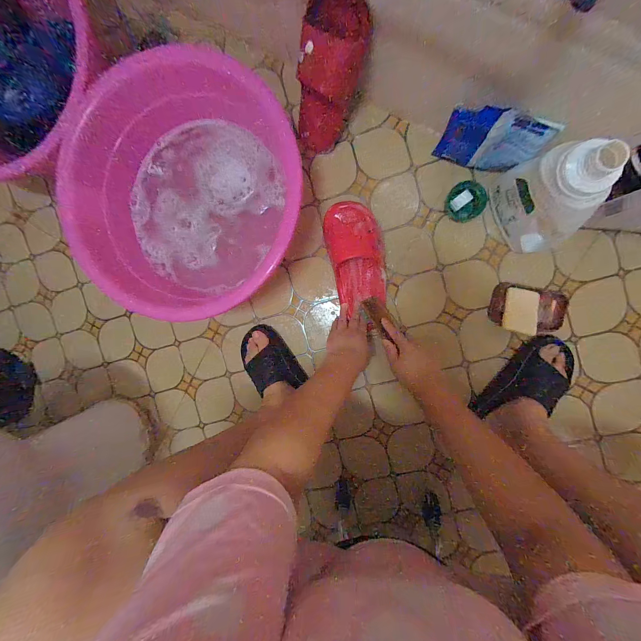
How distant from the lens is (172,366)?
2.192 ft

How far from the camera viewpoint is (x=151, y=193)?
1.979 ft

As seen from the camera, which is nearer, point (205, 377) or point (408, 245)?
point (408, 245)

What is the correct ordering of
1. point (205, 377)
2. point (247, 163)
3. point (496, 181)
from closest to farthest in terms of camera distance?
point (496, 181)
point (247, 163)
point (205, 377)

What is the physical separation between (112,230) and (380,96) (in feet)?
1.970

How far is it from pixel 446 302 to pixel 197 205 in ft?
1.846

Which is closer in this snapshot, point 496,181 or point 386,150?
point 496,181

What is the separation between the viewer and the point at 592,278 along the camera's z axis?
0.554 meters

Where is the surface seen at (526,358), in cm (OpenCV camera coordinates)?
(39.8, 7.4, 54.5)

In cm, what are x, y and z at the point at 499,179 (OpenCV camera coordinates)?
(32.4, -25.6, 50.9)

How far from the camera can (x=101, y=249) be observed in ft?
1.864

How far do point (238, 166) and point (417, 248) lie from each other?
40.3 cm

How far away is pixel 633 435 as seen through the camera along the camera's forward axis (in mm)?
563

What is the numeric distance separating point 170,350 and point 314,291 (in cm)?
37.1

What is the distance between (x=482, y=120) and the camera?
44.9cm

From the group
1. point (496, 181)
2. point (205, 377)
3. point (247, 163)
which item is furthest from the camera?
point (205, 377)

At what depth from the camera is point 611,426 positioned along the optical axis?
0.587 metres

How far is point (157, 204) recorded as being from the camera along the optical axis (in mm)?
608

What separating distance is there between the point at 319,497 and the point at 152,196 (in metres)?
0.677

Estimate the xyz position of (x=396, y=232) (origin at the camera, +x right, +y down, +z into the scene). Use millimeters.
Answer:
(157, -184, 584)

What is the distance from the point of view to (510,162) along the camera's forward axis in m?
0.479

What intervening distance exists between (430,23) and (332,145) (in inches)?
9.27

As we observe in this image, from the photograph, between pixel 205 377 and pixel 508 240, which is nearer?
pixel 508 240
